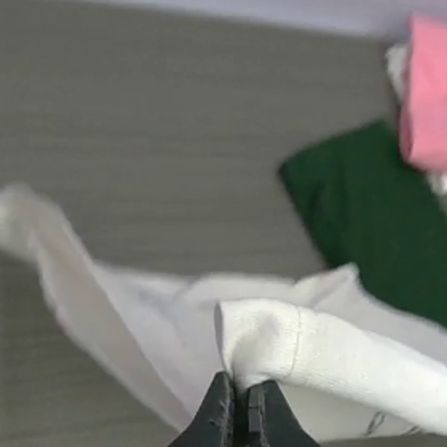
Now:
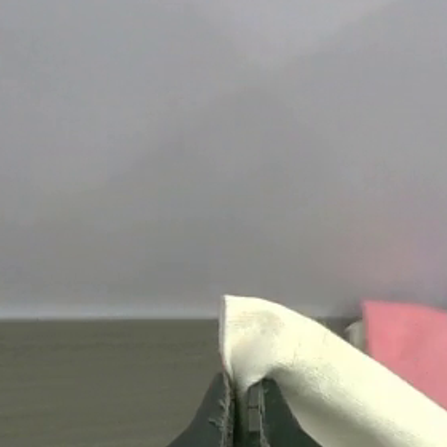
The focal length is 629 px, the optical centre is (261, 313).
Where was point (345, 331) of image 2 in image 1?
[383, 57]
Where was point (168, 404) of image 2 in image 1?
[157, 121]
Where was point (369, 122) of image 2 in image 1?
out of view
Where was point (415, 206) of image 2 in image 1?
out of view
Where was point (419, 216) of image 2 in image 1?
out of view
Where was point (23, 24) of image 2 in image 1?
out of view
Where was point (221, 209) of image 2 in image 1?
out of view
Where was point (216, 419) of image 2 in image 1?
on the gripper
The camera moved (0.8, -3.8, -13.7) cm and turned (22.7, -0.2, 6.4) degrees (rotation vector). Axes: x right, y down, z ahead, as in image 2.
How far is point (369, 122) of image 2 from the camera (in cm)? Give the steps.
Same point in image 1: out of view, so can't triangulate
Depth by eye ~ 78.8 cm
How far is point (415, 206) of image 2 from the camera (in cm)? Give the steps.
Same point in image 1: out of view, so can't triangulate
Depth by eye ~ 93.2 cm
